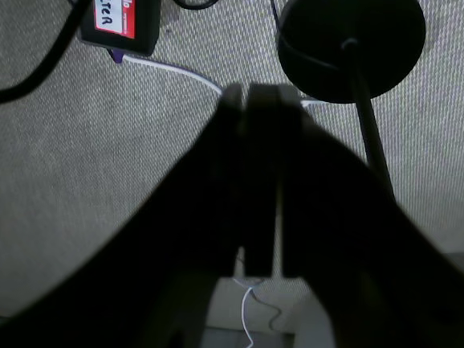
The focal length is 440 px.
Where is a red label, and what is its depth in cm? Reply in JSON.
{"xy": [119, 12], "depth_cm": 53.3}
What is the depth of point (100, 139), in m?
0.809
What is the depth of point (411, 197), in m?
0.924
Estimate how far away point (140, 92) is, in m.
0.729
